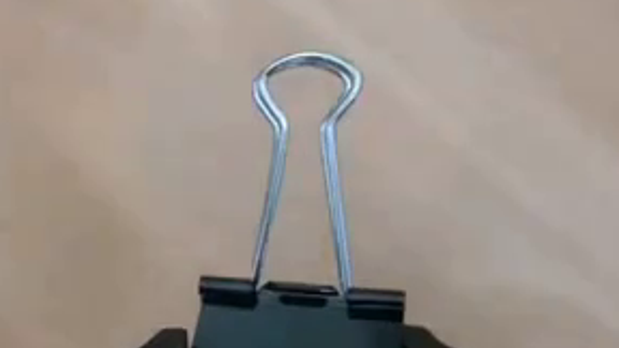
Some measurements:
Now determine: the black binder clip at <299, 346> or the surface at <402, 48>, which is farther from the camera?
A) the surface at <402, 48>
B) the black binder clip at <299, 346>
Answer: A) the surface at <402, 48>
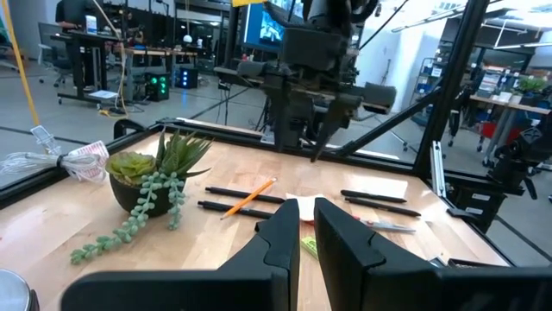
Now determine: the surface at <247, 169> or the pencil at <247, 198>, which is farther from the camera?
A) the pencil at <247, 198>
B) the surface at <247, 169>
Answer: B) the surface at <247, 169>
